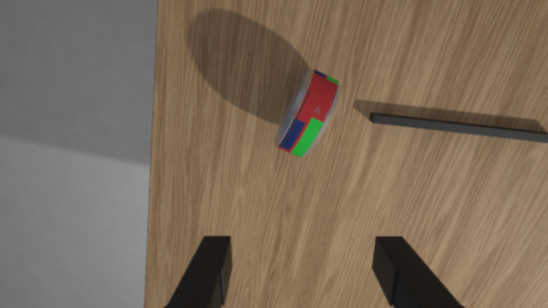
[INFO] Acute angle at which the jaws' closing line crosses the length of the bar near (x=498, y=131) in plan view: 6 deg
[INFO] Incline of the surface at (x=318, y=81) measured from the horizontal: 56 deg
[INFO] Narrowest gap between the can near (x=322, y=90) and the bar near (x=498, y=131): 5.3 cm
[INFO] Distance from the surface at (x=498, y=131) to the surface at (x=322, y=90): 20.8 cm
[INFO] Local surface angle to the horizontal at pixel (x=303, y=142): 25 deg
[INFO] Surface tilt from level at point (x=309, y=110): 14 deg
